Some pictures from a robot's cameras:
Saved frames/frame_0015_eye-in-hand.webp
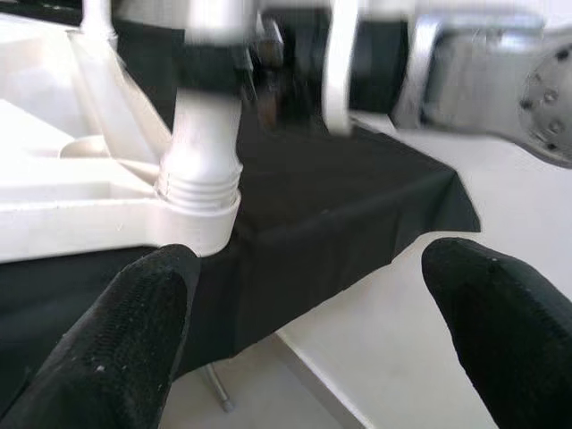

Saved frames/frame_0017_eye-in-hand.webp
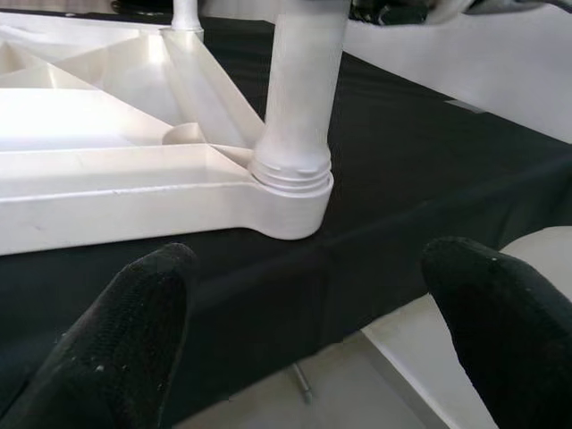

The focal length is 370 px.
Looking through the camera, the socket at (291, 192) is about 24.5 centimeters away.
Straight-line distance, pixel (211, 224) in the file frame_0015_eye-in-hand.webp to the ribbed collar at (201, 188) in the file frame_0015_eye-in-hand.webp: 3.1 centimeters.
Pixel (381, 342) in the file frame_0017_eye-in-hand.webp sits 88.9 centimeters from the camera.
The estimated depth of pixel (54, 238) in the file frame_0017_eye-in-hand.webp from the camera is 20.7 centimeters.
